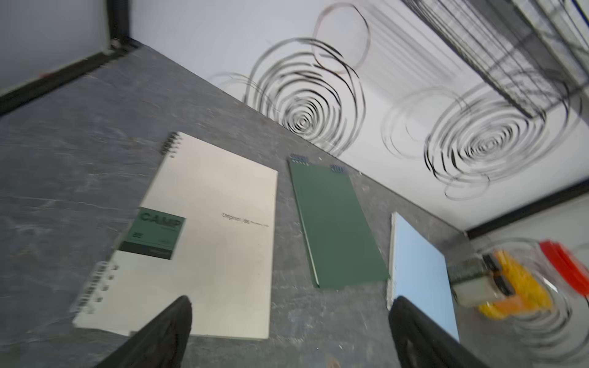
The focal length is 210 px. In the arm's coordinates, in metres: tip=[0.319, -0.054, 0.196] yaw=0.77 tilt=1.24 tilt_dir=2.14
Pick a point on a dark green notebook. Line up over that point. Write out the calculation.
Dark green notebook: at (346, 261)
Going straight down, the gripper lands at: (202, 344)
Offset right in the picture ≈ 0.226 m
Offset up in the picture ≈ 0.129 m
Picture right, in the arm's axes = (cos(yaw), sin(yaw)) = (cos(0.77), sin(0.77)) = (0.718, 0.696)
Picture up, in the arm's axes = (-sin(yaw), cos(yaw)) = (-0.696, 0.718)
Move = offset right × picture right + offset up × picture up = 0.226 × (0.718, 0.696) + 0.129 × (-0.696, 0.718) = (0.072, 0.250) m
New position = tip + move = (0.319, -0.054) + (0.072, 0.250) = (0.391, 0.196) m
Length of the move = √(0.072² + 0.250²) = 0.260 m
Lined up before the move (within 0.02 m)? 0.260 ≥ 0.02, so no
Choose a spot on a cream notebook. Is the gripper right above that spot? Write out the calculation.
Cream notebook: at (209, 187)
Going straight down, the gripper lands at: (202, 344)
Offset right in the picture ≈ -0.042 m (as if seen from straight overhead; perspective puts the point's pixel right of the landing spot)
Offset up in the picture ≈ 0.185 m
Picture right, in the arm's axes = (cos(yaw), sin(yaw)) = (cos(0.77), sin(0.77)) = (0.718, 0.696)
Picture up, in the arm's axes = (-sin(yaw), cos(yaw)) = (-0.696, 0.718)
Move = offset right × picture right + offset up × picture up = -0.042 × (0.718, 0.696) + 0.185 × (-0.696, 0.718) = (-0.159, 0.104) m
New position = tip + move = (0.319, -0.054) + (-0.159, 0.104) = (0.160, 0.050) m
Length of the move = √((-0.159)² + 0.104²) = 0.190 m
Lined up (within 0.02 m)? 0.190 ≥ 0.02, so no
